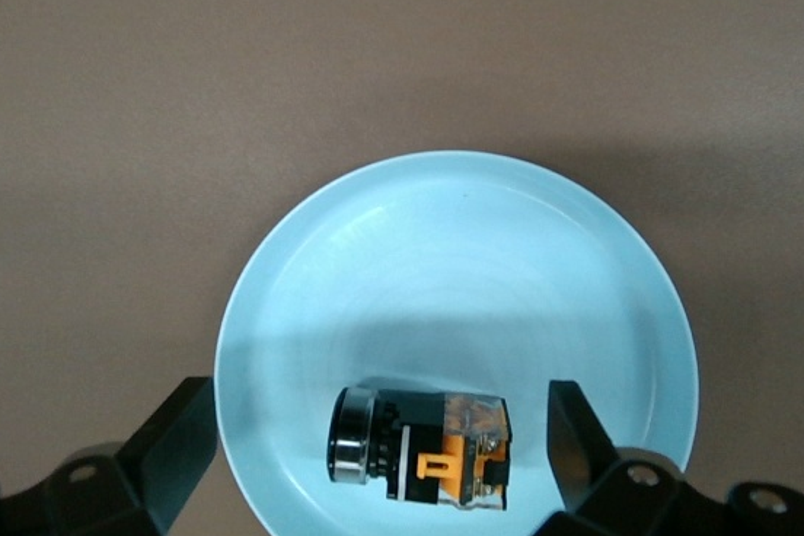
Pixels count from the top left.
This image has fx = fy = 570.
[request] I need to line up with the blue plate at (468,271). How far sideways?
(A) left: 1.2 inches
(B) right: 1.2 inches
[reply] B
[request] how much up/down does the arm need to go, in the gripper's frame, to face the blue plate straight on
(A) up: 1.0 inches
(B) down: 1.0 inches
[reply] A
